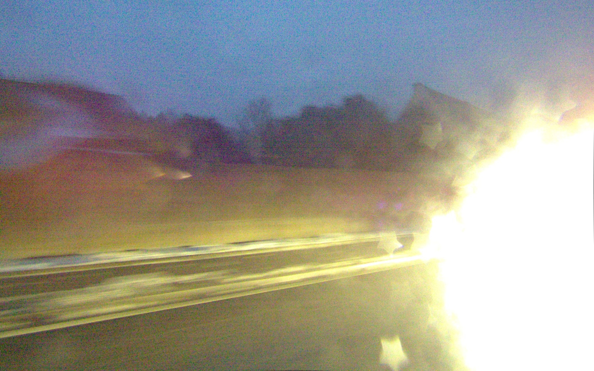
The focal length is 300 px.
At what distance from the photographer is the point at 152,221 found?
236 inches

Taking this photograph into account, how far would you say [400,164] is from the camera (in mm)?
17464

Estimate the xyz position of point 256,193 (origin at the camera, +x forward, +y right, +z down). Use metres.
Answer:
(7.06, -0.98, 0.12)

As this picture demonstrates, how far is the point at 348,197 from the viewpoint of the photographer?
27.7 ft

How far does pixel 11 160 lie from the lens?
4894 mm

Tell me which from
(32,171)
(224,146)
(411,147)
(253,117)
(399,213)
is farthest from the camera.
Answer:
(224,146)

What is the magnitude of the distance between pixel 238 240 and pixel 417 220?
20.9 feet

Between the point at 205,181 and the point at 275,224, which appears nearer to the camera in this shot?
the point at 205,181

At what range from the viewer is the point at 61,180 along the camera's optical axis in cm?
527

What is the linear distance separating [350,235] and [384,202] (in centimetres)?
189

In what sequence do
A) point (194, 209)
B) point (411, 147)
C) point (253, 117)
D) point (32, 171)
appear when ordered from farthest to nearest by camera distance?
point (253, 117)
point (411, 147)
point (194, 209)
point (32, 171)

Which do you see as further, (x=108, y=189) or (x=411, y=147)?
(x=411, y=147)

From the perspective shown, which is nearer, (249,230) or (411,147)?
(249,230)

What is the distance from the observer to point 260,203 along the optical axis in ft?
23.2

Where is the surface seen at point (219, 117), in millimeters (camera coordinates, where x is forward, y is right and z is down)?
(20454, -5362, -4546)

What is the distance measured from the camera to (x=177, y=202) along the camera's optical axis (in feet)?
20.4

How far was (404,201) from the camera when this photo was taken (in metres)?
9.82

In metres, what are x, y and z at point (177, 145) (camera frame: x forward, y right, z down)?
(6.68, -2.67, -0.90)

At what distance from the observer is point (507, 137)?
2920 cm

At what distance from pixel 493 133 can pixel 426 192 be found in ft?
65.0

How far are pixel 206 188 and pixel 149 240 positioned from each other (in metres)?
1.44

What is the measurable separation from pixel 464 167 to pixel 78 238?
25.1 meters

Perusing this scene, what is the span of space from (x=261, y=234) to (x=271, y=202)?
0.77 metres
